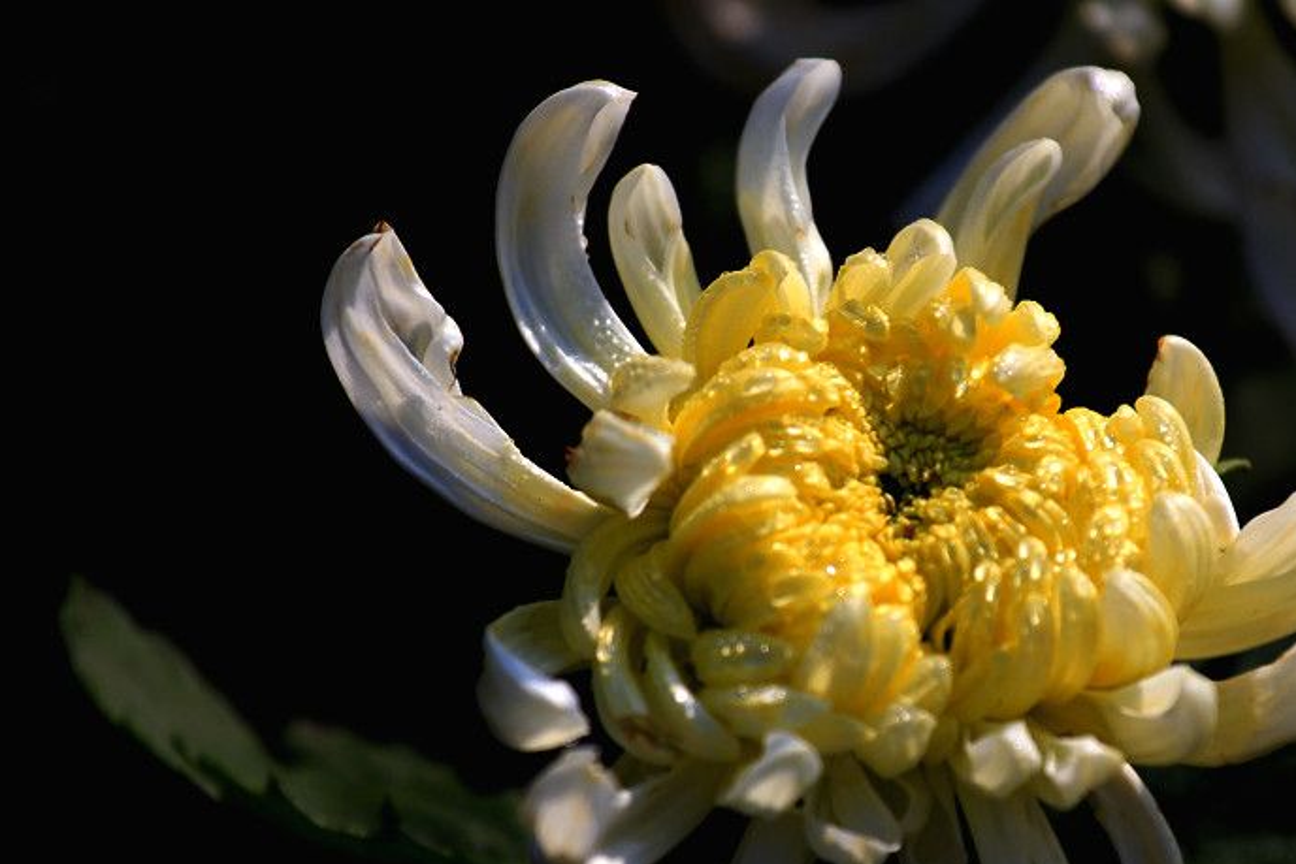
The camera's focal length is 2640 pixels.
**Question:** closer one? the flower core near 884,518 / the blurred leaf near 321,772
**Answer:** flower core

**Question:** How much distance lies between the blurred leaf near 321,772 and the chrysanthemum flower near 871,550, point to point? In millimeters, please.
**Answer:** 64

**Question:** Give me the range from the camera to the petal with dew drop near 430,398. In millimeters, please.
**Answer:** 166

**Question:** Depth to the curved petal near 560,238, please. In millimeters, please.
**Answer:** 174

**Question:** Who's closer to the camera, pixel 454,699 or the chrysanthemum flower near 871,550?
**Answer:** chrysanthemum flower near 871,550

